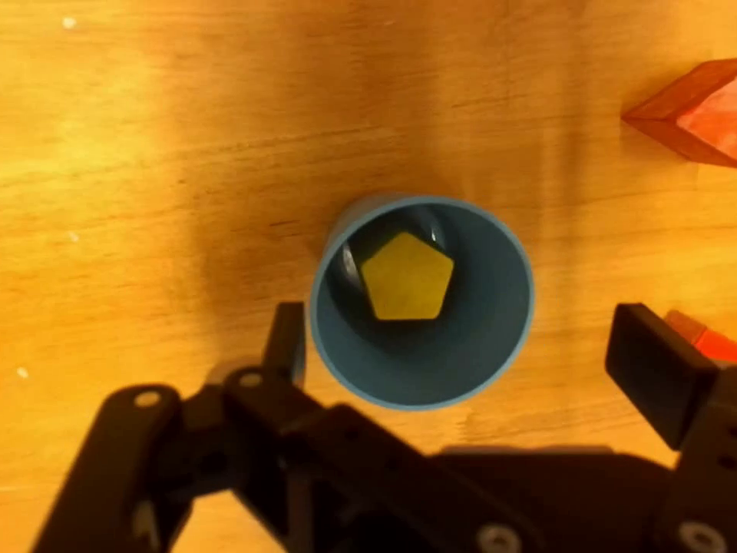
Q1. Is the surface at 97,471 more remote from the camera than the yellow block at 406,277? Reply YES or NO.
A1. NO

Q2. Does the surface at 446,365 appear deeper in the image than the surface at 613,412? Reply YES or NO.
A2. NO

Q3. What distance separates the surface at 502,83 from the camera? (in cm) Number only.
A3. 25.6

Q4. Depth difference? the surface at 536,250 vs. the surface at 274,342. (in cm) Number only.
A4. 14.8

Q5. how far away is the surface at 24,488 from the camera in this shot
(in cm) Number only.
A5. 28.6

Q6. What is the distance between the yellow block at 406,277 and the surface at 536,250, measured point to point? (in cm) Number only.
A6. 7.9

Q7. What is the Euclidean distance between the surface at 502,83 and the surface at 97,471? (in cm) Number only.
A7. 23.0

